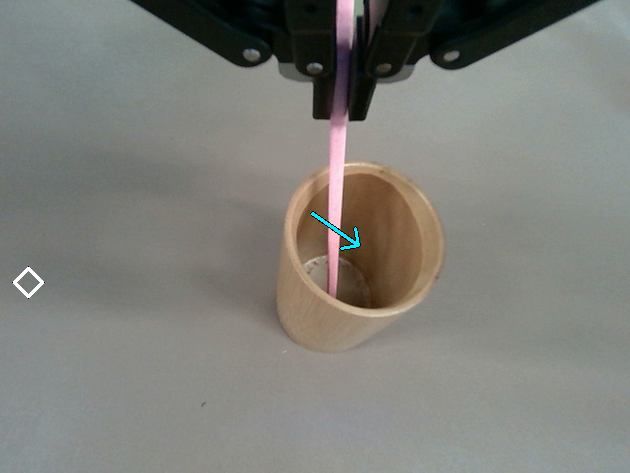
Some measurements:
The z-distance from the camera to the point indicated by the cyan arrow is 0.29 meters.
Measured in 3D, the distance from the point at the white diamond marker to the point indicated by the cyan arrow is 0.25 meters.
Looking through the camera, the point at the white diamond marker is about 0.28 meters away.
